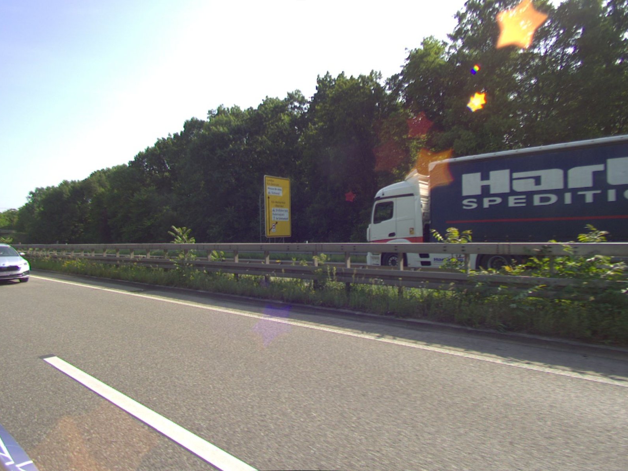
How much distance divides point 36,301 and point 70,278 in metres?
7.70

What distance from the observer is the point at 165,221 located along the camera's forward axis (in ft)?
247

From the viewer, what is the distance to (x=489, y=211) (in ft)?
50.0

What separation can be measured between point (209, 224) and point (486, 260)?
57206mm

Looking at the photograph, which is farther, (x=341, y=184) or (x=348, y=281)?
(x=341, y=184)

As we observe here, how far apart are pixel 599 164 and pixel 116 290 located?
14.4 metres

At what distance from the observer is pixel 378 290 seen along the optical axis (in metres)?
7.77

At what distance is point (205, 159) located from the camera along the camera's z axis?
2468 inches

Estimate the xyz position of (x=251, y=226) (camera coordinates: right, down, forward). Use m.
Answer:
(-10.09, -1.37, 62.69)

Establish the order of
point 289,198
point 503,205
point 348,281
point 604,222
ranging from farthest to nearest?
point 289,198 > point 503,205 > point 604,222 > point 348,281

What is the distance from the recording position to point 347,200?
43324 mm

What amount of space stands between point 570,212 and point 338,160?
3431cm

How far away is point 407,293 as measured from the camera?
26.2 ft

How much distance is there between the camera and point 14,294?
11.2 meters

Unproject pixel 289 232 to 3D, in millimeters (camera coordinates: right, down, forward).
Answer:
(-2088, -269, 32542)

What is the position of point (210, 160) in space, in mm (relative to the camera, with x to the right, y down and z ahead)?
(-16732, -11819, 62682)

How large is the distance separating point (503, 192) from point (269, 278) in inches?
309

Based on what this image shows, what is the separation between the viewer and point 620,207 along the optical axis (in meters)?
10.8

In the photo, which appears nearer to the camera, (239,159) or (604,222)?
(604,222)

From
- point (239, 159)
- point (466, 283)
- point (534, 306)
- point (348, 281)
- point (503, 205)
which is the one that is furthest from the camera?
point (239, 159)

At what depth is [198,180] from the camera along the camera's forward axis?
63.5 metres

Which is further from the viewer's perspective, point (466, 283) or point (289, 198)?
point (289, 198)

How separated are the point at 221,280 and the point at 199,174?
2340 inches
